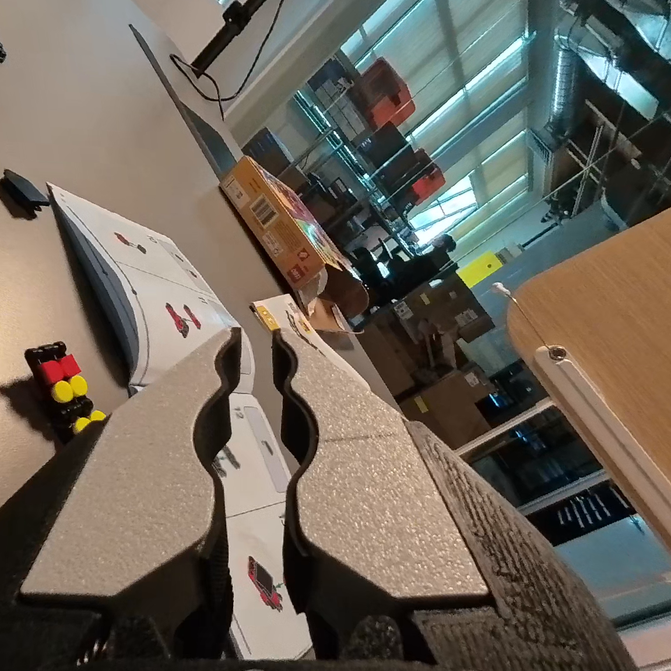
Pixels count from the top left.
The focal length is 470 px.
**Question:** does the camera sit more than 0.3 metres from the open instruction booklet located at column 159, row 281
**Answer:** no

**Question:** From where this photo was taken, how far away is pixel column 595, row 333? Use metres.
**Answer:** Looking through the camera, pixel column 595, row 333 is about 0.425 metres away.

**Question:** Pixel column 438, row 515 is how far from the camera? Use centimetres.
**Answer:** The range from the camera to pixel column 438, row 515 is 7.7 centimetres.

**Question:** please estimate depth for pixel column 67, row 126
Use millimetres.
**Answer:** The camera sees pixel column 67, row 126 at a depth of 307 millimetres.

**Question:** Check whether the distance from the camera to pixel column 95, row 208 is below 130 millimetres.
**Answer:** no

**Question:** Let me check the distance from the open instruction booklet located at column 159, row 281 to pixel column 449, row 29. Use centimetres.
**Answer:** The open instruction booklet located at column 159, row 281 and pixel column 449, row 29 are 532.8 centimetres apart.

